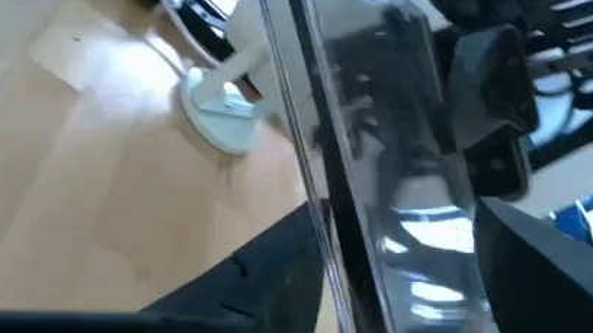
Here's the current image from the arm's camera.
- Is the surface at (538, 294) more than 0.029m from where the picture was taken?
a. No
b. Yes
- b
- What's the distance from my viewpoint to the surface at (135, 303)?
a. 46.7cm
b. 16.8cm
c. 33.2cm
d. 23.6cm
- c
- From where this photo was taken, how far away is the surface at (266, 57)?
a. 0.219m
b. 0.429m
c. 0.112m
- b
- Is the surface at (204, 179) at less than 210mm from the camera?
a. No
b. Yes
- a
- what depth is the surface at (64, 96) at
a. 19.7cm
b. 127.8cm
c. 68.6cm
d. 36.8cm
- d
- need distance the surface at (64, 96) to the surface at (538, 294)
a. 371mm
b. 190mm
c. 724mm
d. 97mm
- a
